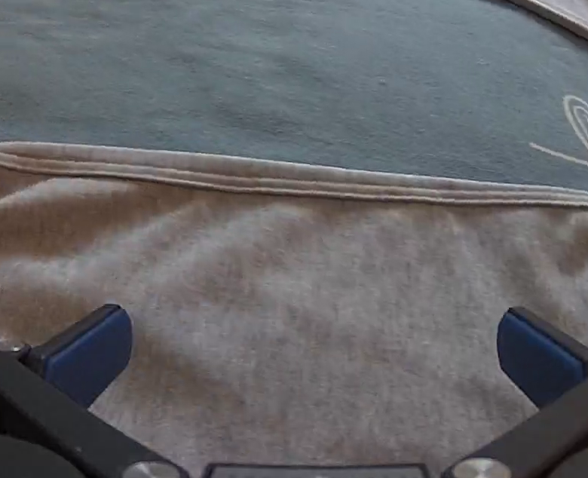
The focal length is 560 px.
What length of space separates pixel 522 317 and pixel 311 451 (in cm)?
8.9

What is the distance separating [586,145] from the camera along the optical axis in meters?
0.274

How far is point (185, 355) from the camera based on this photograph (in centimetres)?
19.9

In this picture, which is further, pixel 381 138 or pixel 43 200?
pixel 381 138

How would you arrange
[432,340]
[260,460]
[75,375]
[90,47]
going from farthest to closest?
[90,47] → [432,340] → [260,460] → [75,375]

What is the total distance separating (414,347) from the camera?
0.672 feet

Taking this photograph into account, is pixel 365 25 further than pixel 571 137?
Yes

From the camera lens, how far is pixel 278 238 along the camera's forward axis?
230 mm

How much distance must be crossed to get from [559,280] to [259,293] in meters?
0.126

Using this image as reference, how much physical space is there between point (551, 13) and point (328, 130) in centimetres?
21.8

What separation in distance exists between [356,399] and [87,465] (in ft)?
0.448

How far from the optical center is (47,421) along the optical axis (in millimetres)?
74

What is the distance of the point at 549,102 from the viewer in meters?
0.298

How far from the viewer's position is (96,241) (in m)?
0.227

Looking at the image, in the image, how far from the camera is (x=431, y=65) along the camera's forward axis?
31.1 cm

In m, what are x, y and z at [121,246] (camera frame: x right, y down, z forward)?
(-0.071, 0.004, 0.226)

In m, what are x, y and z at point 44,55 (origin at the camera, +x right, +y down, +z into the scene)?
(-0.155, -0.109, 0.309)

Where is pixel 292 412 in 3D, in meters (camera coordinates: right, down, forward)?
(-0.001, 0.060, 0.189)

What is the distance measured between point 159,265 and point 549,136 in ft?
0.689

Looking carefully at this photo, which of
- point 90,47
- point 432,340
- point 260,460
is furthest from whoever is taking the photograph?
point 90,47

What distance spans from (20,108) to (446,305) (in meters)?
0.241

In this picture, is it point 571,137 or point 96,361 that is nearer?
point 96,361

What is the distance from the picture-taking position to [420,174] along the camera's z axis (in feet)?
0.846
